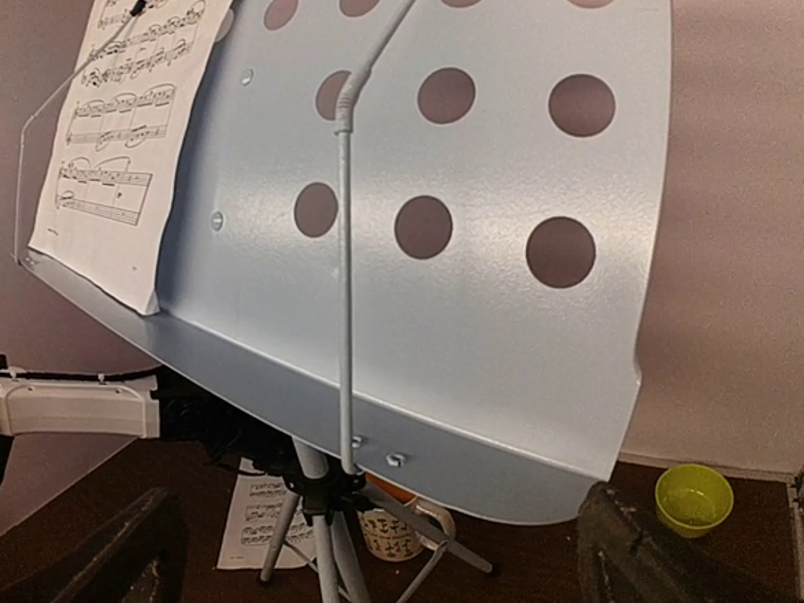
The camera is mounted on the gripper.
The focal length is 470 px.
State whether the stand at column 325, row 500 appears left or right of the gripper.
left
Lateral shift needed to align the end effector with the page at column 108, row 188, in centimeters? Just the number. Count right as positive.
-15.3
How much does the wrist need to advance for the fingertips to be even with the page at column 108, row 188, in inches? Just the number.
6.7
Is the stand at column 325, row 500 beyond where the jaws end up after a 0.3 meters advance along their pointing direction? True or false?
false
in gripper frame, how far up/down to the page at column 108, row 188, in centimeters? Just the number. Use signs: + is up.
3.6
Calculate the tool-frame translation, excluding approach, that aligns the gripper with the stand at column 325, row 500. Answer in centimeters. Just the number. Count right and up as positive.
-3.5, -17.6
